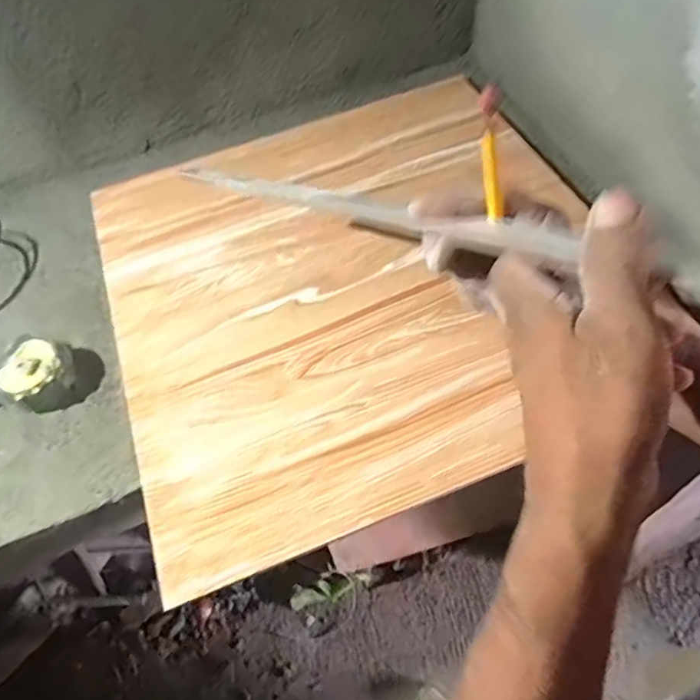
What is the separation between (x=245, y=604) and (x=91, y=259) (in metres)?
0.967

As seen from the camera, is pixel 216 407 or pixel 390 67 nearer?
pixel 216 407

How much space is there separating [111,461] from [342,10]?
2.336 feet

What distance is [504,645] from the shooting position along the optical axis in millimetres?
226

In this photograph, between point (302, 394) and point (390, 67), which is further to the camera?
point (390, 67)

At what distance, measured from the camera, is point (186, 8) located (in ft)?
2.502

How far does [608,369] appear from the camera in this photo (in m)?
0.210

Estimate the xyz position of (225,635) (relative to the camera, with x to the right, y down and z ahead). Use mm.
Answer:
(-301, 688, 1332)

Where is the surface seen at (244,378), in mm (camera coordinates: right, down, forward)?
(-119, 33, 621)

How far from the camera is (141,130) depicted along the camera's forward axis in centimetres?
85.0

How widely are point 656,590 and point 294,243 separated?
4.027 feet

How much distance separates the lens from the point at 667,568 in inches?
52.89

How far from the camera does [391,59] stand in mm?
913

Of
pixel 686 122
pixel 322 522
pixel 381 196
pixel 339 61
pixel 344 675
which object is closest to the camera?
pixel 322 522

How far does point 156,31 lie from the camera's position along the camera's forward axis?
0.767 m

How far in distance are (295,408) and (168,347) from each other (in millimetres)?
174

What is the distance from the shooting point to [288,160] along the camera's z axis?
2.793ft

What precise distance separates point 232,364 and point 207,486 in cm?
14.2

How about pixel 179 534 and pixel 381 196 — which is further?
pixel 381 196

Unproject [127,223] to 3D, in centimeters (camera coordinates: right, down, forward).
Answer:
(-32.8, -18.6, 81.0)

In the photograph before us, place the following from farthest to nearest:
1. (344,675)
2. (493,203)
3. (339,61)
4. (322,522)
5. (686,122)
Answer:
(344,675) → (339,61) → (686,122) → (322,522) → (493,203)

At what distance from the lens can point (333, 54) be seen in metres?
0.871

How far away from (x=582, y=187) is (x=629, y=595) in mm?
1006
